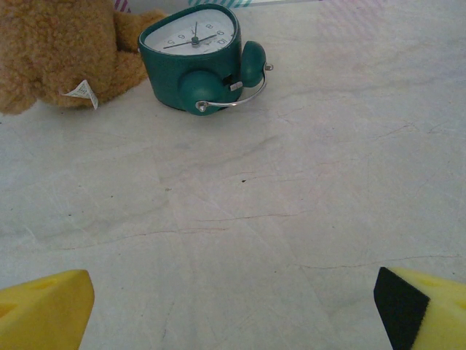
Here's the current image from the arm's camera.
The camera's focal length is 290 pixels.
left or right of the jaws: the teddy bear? left
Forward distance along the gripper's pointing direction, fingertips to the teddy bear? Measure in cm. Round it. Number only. 17
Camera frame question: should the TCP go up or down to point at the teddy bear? up
